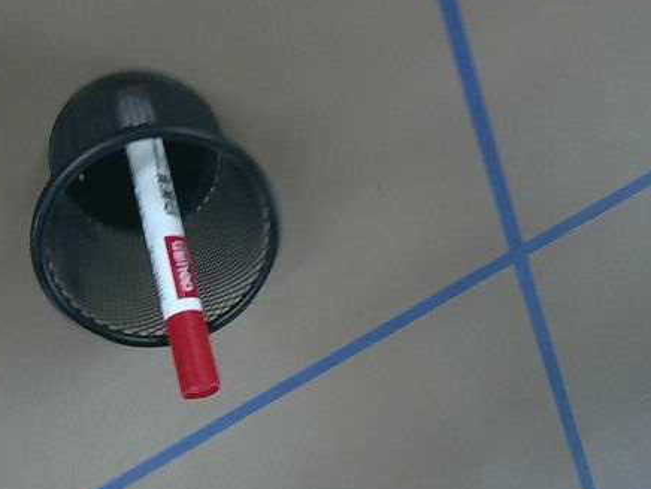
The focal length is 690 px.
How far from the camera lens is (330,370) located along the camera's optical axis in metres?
0.47

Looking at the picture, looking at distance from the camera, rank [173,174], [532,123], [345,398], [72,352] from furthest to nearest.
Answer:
[345,398] → [532,123] → [72,352] → [173,174]

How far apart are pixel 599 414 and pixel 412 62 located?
1.079 ft

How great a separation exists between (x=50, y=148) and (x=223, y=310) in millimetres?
124

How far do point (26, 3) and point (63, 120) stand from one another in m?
0.06

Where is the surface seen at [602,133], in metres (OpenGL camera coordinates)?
(0.188, 0.075, -0.472)

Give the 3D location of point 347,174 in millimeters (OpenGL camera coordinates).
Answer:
(13, 43, -427)

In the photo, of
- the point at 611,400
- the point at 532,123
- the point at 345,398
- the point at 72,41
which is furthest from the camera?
the point at 611,400

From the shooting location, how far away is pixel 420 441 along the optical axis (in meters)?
0.52

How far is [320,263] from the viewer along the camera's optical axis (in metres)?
0.44

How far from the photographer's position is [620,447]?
57.7 cm

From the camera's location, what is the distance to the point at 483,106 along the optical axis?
439 mm

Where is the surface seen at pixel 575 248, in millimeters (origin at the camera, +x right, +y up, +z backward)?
(179, -3, -498)

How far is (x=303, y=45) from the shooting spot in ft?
1.28

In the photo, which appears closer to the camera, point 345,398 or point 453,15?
point 453,15

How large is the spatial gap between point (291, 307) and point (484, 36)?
207mm

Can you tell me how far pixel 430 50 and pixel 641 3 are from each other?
15.0 centimetres

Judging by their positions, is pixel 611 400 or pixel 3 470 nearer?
pixel 3 470

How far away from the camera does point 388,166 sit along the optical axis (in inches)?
17.09

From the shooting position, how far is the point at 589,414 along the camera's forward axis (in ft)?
1.82

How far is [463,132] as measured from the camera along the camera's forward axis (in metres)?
0.44

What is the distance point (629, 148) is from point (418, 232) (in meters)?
0.16

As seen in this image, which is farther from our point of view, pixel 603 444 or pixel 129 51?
pixel 603 444
